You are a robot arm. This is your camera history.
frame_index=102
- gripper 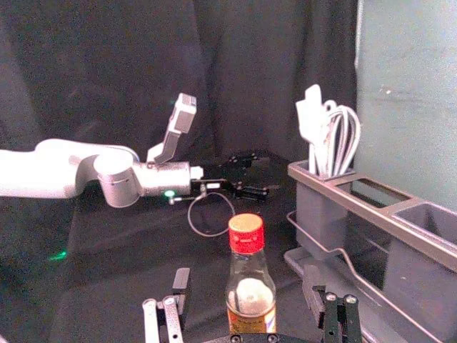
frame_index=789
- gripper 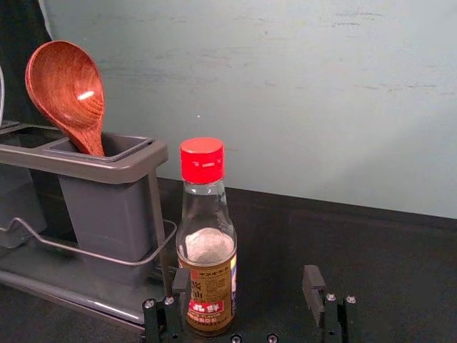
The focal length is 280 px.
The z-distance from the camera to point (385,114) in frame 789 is 643 millimeters.
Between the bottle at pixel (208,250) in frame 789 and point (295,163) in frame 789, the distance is 593 millimeters.
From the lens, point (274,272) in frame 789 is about 322 millimeters away.
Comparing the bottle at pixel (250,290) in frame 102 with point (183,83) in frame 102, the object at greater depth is point (183,83) in frame 102.
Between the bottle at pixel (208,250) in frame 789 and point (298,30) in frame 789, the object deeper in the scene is point (298,30) in frame 789.
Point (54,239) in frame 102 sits 852 millimeters from the camera.
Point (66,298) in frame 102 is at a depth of 400 millimeters.
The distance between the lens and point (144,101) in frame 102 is 803 millimeters.
